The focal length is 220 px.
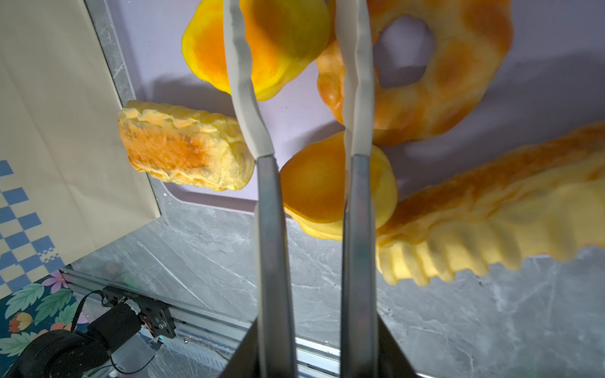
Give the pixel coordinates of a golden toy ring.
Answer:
(467, 62)

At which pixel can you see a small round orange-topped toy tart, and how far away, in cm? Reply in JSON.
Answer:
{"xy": [311, 186], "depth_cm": 14.2}

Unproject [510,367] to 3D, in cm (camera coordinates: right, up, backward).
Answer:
(17.5, -14.2, -17.8)

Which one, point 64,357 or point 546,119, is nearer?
point 546,119

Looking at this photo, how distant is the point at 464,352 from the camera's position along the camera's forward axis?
0.192 m

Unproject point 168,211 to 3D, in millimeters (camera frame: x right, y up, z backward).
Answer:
(-180, -28, -317)

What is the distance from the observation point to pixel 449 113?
0.388ft

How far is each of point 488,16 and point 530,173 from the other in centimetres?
7.1

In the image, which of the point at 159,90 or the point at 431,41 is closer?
the point at 431,41

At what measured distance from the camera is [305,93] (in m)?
0.175

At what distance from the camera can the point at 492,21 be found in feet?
0.323

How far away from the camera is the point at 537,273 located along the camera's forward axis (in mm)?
147

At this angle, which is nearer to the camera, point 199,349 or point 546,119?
point 546,119

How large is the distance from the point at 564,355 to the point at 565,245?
0.152 meters

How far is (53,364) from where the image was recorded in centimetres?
34.2

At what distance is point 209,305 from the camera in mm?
355

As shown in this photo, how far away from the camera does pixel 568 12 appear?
10.1cm

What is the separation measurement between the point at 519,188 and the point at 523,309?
13.2 cm

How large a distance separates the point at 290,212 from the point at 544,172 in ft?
0.411
